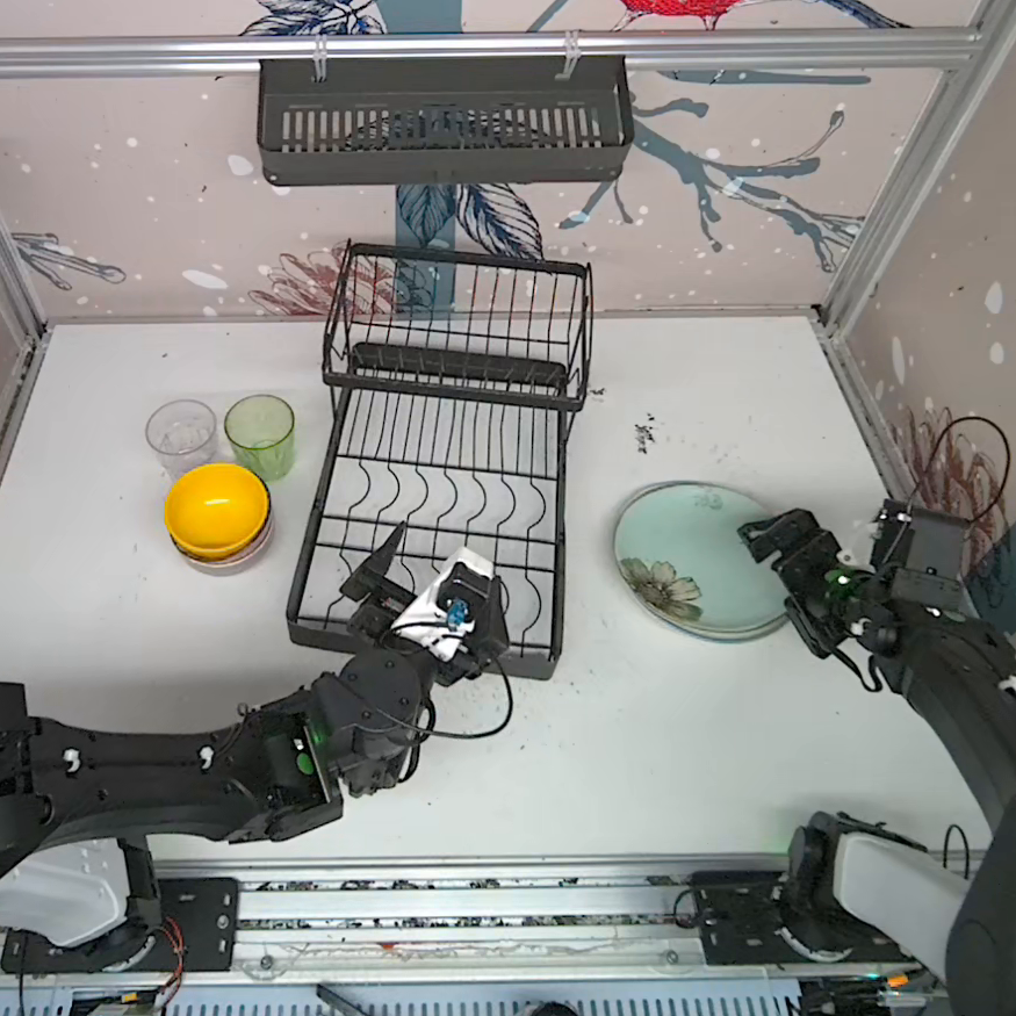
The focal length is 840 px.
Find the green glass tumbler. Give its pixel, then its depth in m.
(260, 430), 1.058 m
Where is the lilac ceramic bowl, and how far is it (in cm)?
(252, 550), 91.4 cm
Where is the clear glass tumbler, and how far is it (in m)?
(180, 433), 1.068 m
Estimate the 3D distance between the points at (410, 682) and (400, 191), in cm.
72.2
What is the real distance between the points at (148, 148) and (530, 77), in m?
0.482
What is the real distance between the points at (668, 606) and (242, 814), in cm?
52.4
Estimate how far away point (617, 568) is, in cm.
93.5
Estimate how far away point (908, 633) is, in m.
0.617
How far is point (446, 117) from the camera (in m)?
1.069
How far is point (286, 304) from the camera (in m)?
1.265
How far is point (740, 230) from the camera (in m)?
1.157
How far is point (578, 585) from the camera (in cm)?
95.1
